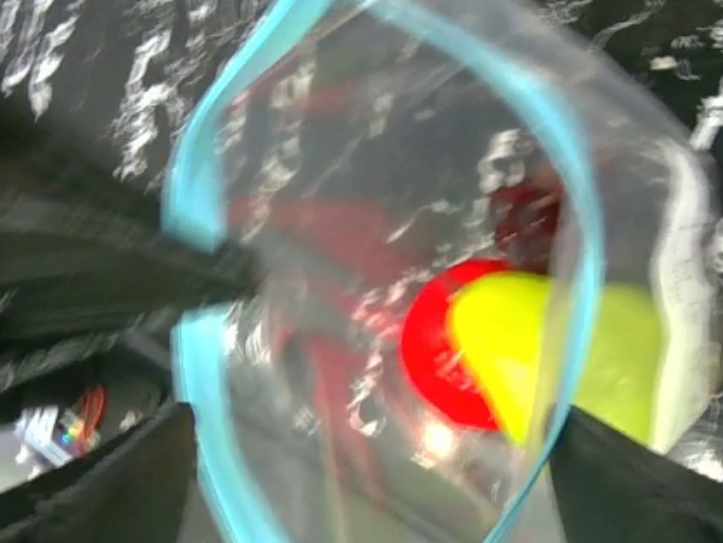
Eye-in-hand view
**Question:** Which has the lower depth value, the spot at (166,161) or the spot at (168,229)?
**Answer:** spot at (168,229)

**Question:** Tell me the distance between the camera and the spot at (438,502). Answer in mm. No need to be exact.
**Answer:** 392

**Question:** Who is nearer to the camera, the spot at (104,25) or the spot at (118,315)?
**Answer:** spot at (118,315)

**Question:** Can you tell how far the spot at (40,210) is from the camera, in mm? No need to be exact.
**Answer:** 151

